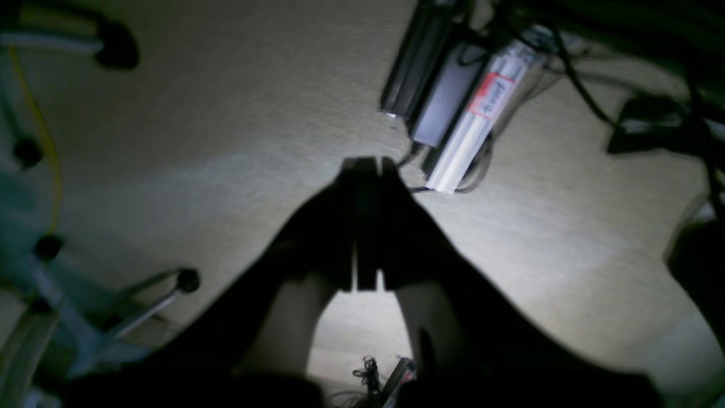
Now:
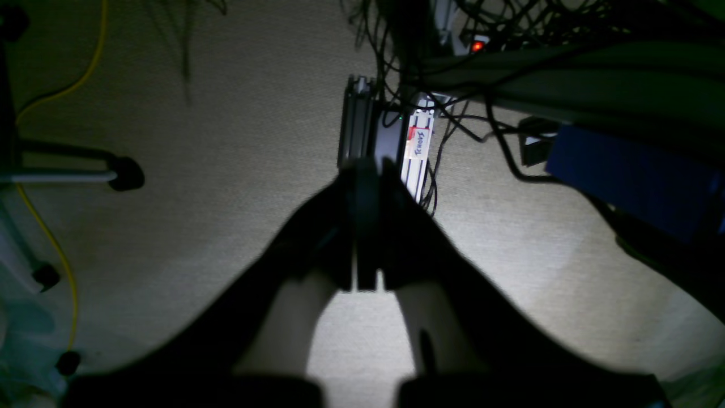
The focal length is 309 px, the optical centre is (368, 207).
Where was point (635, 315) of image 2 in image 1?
[639, 329]
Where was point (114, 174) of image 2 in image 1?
[101, 44]
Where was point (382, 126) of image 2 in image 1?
[455, 62]
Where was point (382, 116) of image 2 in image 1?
[459, 49]
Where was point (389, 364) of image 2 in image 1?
[379, 315]
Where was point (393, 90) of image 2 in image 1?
[486, 15]
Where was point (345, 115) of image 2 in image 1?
[409, 34]
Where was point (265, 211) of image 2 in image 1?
[281, 135]
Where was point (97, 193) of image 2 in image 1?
[84, 67]
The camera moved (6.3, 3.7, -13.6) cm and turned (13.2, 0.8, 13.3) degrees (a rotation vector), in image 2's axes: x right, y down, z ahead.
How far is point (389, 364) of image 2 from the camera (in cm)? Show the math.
Match in image 1: (379, 315)
Lens distortion: small
With the camera's turn undone = (379, 315) rotated by (-13.2, -0.8, -13.3) degrees = (412, 397)
Disparity in y = 397 - 364 = 33 px
Pixels from centre = 397 - 207 = 190 px
Depth = (focal length * move down - pixels from centre * move ahead) / disparity = (309 * 3.7 - 190 * (-13.6)) / 33 = (1143.3 - (-2584)) / 33 = 3727.3 / 33 = 112.9 cm
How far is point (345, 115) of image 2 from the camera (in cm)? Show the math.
Match in image 1: (409, 34)
Lens distortion: small
With the camera's turn undone = (409, 34) rotated by (-13.2, -0.8, -13.3) degrees = (372, 114)
Disparity in x = 372 - 345 = 27 px
Pixels from centre = 372 - 368 = 4 px
Depth = (focal length * move right - pixels from centre * move ahead) / disparity = (309 * 6.3 - 4 * (-13.6)) / 27 = (1946.7 - (-54.4)) / 27 = 2001.1 / 27 = 74.1 cm
